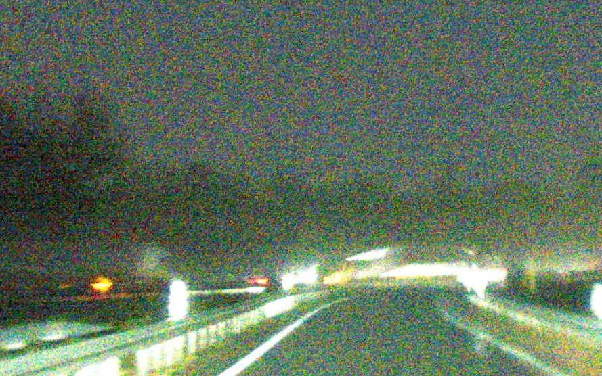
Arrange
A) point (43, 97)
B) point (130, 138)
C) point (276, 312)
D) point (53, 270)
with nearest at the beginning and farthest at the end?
point (43, 97) → point (130, 138) → point (276, 312) → point (53, 270)

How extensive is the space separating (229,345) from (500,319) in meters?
10.5

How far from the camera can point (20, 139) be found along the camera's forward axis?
1042 inches

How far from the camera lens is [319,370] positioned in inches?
692

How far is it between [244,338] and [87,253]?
175 ft

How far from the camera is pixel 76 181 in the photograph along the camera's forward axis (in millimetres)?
26794

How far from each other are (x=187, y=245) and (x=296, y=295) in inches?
944

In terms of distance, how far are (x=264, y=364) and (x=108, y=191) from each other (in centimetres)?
1155

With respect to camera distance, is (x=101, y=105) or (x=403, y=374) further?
(x=101, y=105)

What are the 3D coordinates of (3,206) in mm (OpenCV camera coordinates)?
(-6860, 431, 26116)

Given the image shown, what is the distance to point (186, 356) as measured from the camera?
1858cm

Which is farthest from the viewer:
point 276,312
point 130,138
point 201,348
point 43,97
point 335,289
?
point 335,289

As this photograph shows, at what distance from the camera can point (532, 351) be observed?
2197cm

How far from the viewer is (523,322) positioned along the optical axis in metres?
29.7

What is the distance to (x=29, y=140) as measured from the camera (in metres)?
26.9

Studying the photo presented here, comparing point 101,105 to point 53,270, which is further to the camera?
point 53,270

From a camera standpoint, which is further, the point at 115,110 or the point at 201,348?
the point at 115,110

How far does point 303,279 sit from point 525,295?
14.5 m

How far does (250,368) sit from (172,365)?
1288 mm

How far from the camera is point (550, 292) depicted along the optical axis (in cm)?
6014

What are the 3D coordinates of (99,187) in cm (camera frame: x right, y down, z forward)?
(-516, 1, 2881)

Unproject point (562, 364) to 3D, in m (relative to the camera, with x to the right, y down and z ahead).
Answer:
(4.57, 2.94, 18.70)

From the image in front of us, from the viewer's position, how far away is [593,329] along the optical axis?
735 inches
